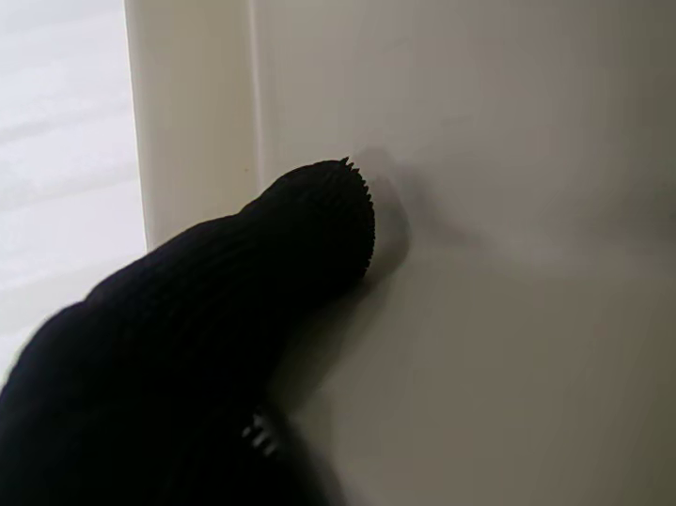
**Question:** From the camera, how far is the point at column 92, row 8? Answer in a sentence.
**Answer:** In this image, the depth of the point at column 92, row 8 is roughly 0.221 m.

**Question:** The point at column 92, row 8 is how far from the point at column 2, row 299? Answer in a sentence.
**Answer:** The distance of the point at column 2, row 299 from the point at column 92, row 8 is about 0.127 m.

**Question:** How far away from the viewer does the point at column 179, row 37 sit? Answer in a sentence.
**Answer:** Measured from the camera, the point at column 179, row 37 is 0.169 m away.

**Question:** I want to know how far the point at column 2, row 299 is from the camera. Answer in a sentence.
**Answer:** Seen from the camera, the point at column 2, row 299 lies at a depth of 0.203 m.

